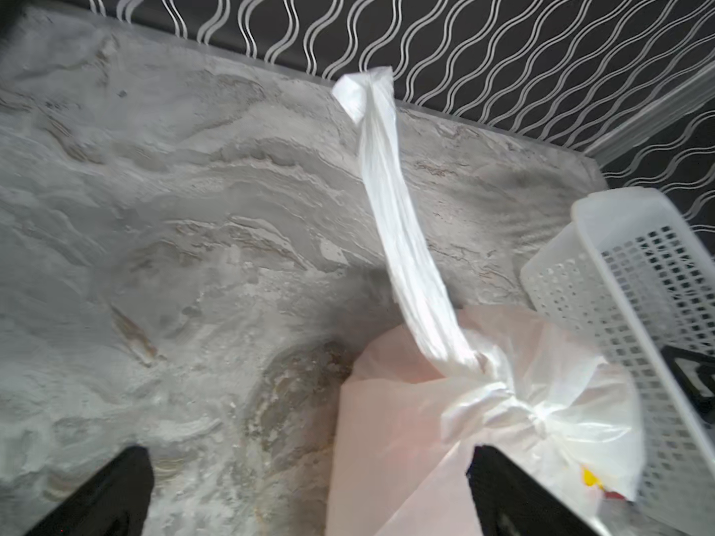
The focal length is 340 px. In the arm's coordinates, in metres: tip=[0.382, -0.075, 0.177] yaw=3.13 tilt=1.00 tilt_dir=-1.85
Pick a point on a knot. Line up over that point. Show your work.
Knot: pixel (503, 405)
Spot straight below the gripper: (223, 465)
Error right in the image: about 0.124 m
Error up in the image: about 0.025 m
Image right, in the arm's axes = (cos(yaw), sin(yaw)) = (cos(3.13), sin(3.13)) = (-1.000, 0.012)
Image up, in the arm's axes = (-sin(yaw), cos(yaw)) = (-0.012, -1.000)
Move = error right * image right + error up * image up = 0.124 * (-1.000, 0.012) + 0.025 * (-0.012, -1.000) = (-0.124, -0.024) m
Target = tip + move = (0.382, -0.075) + (-0.124, -0.024) = (0.258, -0.099) m
Length of the move = sqrt((-0.124)^2 + (-0.024)^2) = 0.126 m
Lined up before the move (within 0.02 m)? 0.126 >= 0.02, so no
